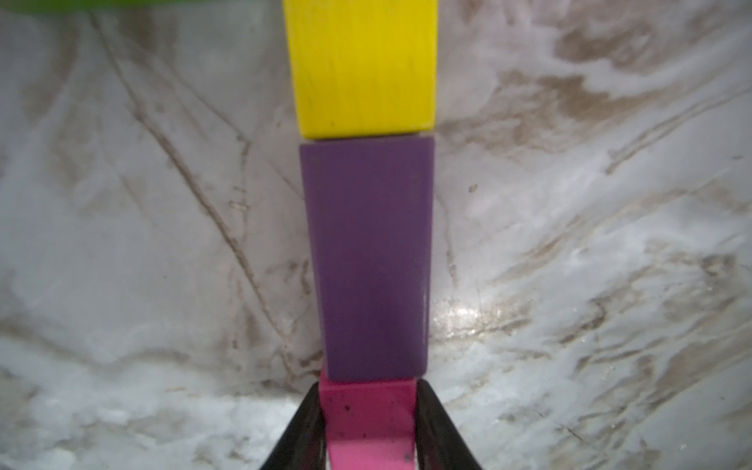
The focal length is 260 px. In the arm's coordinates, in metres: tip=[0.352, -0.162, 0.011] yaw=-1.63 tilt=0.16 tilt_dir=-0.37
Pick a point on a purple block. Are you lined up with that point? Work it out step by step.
Purple block: at (368, 261)
Spot straight below the gripper: (371, 393)
Gap right in the image: about -0.001 m
Gap up in the image: about 0.055 m
Image right, in the arm's axes = (cos(yaw), sin(yaw)) = (cos(-1.63), sin(-1.63)) = (-0.059, -0.998)
Image up, in the arm's axes = (-sin(yaw), cos(yaw)) = (0.998, -0.059)
Move = gap right * image right + gap up * image up = -0.001 * (-0.059, -0.998) + 0.055 * (0.998, -0.059) = (0.055, -0.002) m
New position = tip + move = (0.352, -0.162) + (0.055, -0.002) = (0.407, -0.164) m
Distance to move = sqrt(0.055^2 + (-0.002)^2) = 0.055 m
Lined up (within 0.02 m)? 0.055 >= 0.02, so no
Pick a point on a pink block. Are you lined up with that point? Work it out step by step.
Pink block: at (366, 410)
Spot straight below the gripper: (371, 393)
Gap right in the image: about -0.002 m
Gap up in the image: about 0.009 m, after correcting for the viewing angle (in raw pixels, the point is below the landing spot)
Image right, in the arm's axes = (cos(yaw), sin(yaw)) = (cos(-1.63), sin(-1.63)) = (-0.059, -0.998)
Image up, in the arm's axes = (-sin(yaw), cos(yaw)) = (0.998, -0.059)
Move = gap right * image right + gap up * image up = -0.002 * (-0.059, -0.998) + 0.009 * (0.998, -0.059) = (0.009, 0.001) m
New position = tip + move = (0.352, -0.162) + (0.009, 0.001) = (0.361, -0.161) m
Distance to move = sqrt(0.009^2 + 0.001^2) = 0.009 m
Lined up (within 0.02 m)? 0.009 < 0.02, so yes
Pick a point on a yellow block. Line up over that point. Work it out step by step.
Yellow block: at (359, 65)
Spot straight below the gripper: (371, 393)
Gap right in the image: about -0.003 m
Gap up in the image: about 0.093 m
Image right, in the arm's axes = (cos(yaw), sin(yaw)) = (cos(-1.63), sin(-1.63)) = (-0.059, -0.998)
Image up, in the arm's axes = (-sin(yaw), cos(yaw)) = (0.998, -0.059)
Move = gap right * image right + gap up * image up = -0.003 * (-0.059, -0.998) + 0.093 * (0.998, -0.059) = (0.093, -0.002) m
New position = tip + move = (0.352, -0.162) + (0.093, -0.002) = (0.445, -0.164) m
Distance to move = sqrt(0.093^2 + (-0.002)^2) = 0.093 m
Lined up before the move (within 0.02 m)? 0.093 >= 0.02, so no
